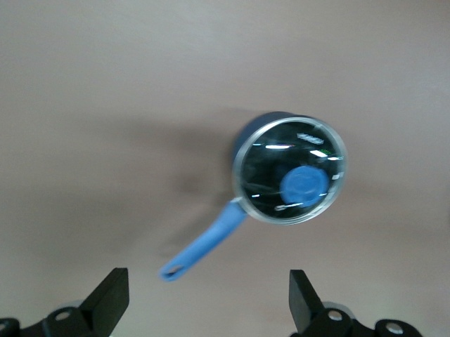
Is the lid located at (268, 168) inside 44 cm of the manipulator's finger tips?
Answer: yes
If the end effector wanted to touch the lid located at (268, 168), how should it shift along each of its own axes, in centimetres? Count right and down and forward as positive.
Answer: 7.2, -4.4, 25.1
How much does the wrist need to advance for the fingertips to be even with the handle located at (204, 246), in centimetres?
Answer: 25.4
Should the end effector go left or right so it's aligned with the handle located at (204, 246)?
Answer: left
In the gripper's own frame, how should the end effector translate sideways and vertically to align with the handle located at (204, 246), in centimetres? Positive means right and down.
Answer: -2.6, 7.6
